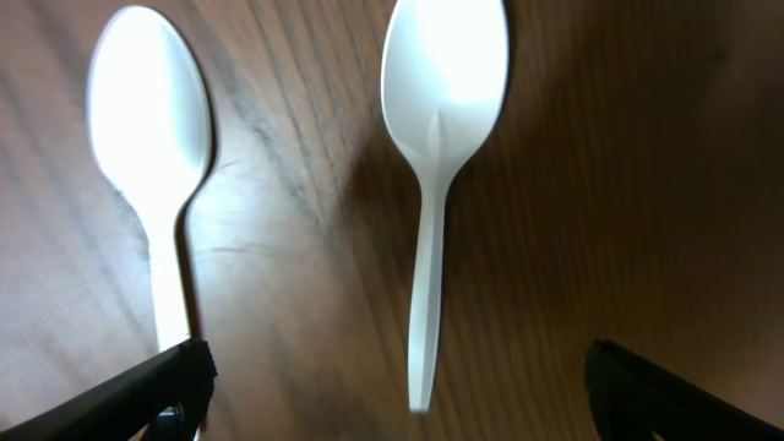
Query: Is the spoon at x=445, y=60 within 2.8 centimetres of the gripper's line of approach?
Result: no
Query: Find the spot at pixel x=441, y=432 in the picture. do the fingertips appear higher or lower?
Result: higher
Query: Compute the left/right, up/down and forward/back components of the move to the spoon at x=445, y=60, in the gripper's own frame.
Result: right: 1.6 centimetres, up: 6.3 centimetres and forward: 5.8 centimetres
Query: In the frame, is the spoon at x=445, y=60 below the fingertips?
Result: no
